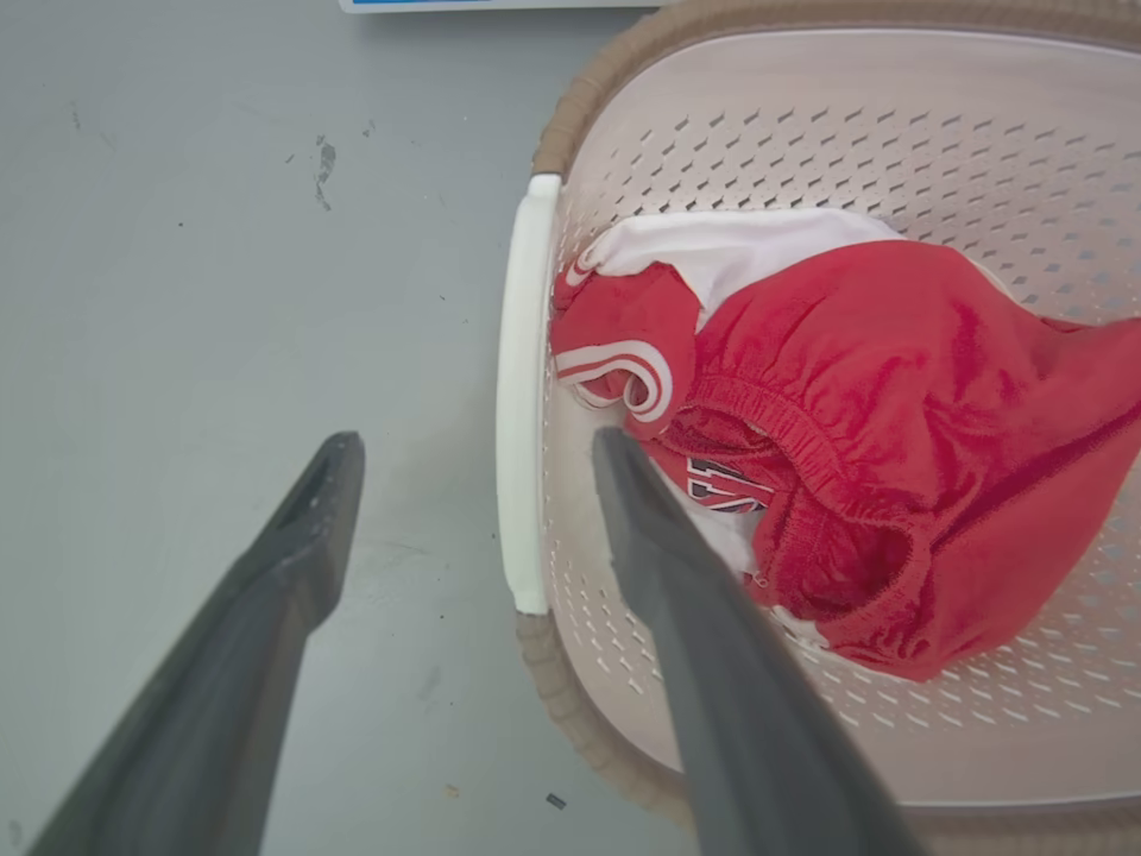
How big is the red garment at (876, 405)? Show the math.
True size ~ 19.0 cm
Edge pixels: (725, 304), (1088, 546)
Apparent size = sqrt((1088 - 725)**2 + (546 - 304)**2) = 436 px
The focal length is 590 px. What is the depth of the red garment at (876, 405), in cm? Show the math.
Depth = focal length * true size / apparent size = 590 * 19.0 / 436 = 25.7 cm
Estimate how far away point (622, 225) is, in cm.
28.1
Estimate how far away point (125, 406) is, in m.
0.33
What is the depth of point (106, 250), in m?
0.33
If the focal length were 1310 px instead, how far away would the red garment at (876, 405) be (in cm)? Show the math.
Depth = focal length * true size / apparent size = 1310 * 19.0 / 436 = 57.1 cm
